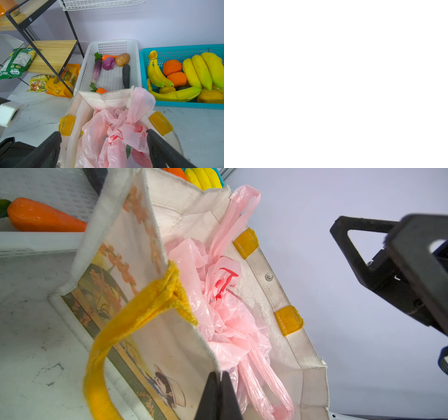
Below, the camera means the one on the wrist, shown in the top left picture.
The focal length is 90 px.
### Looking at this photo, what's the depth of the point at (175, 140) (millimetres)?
About 171 mm.

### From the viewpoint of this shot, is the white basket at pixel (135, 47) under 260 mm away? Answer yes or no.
No.

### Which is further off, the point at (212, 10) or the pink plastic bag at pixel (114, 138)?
The point at (212, 10).

